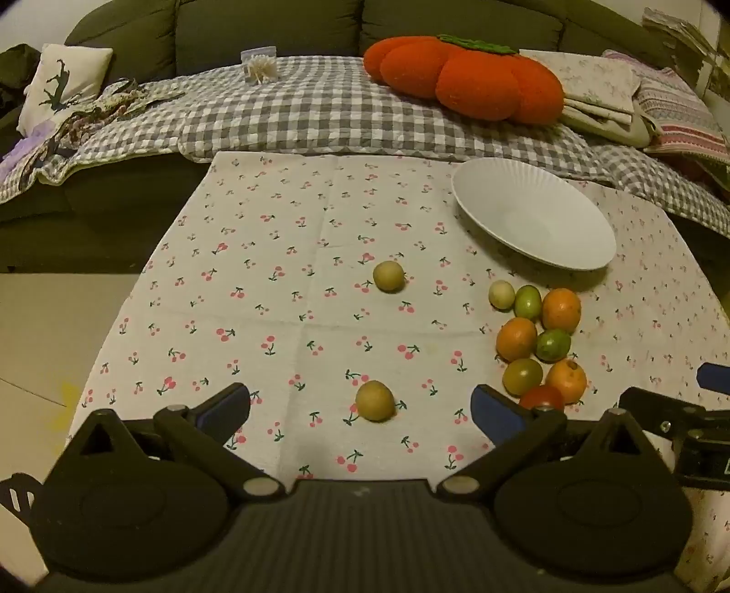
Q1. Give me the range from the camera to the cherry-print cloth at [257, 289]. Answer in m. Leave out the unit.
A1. 0.300

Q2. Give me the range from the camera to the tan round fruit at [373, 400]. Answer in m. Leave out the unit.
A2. 0.221

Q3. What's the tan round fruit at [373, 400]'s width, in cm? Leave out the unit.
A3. 2.6

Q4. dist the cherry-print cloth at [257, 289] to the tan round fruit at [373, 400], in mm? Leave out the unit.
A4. 151

